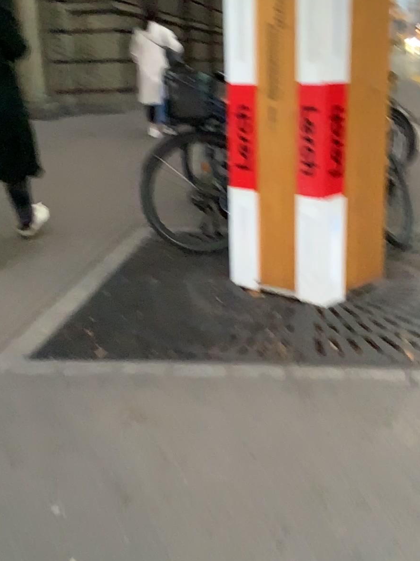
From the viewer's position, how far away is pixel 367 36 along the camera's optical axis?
10.5ft

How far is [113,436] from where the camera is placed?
7.73ft

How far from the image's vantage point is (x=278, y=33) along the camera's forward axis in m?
3.32

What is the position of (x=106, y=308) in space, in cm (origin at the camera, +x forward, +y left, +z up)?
(355, 48, -13)

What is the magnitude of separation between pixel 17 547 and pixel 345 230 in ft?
6.74

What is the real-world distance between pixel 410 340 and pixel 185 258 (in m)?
1.64

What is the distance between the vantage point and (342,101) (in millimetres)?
3215

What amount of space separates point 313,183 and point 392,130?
151 cm

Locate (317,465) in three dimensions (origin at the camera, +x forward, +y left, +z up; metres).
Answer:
(2.15, -0.30, -0.52)

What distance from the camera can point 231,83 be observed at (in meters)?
3.57

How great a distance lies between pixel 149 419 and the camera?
2.46 metres

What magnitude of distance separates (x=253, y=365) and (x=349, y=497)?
0.92 meters

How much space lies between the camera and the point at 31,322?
3.39 m

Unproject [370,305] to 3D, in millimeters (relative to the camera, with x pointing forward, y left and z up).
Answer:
(3478, -744, -114)

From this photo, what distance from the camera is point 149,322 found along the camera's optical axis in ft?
11.0

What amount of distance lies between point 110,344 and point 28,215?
1712mm

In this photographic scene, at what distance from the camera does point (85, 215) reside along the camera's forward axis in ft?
16.4

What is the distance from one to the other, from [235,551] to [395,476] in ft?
1.77
